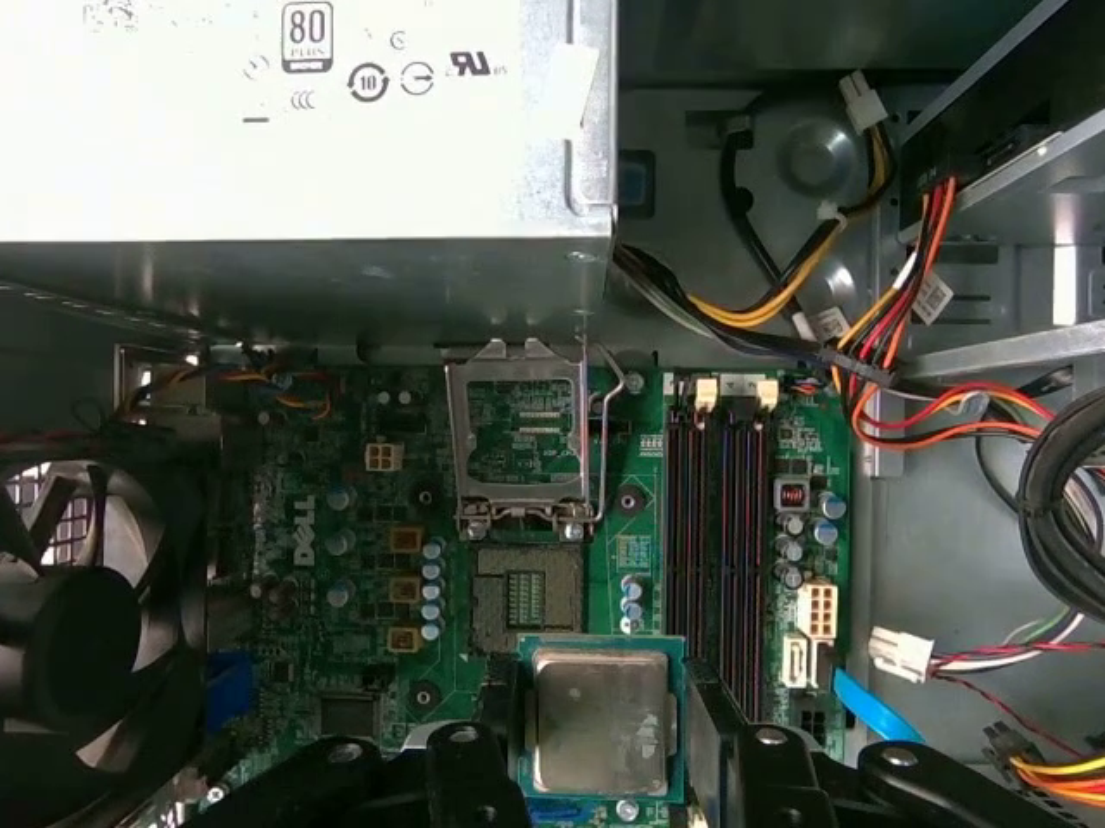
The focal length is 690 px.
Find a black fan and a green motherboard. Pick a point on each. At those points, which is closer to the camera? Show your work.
Black fan: pixel (101, 630), depth ≈ 16.4 cm
Green motherboard: pixel (385, 608), depth ≈ 25.3 cm
Depths: 16.4 < 25.3
Answer: black fan
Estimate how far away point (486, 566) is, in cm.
25.1
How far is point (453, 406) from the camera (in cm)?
24.2
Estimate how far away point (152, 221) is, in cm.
11.4
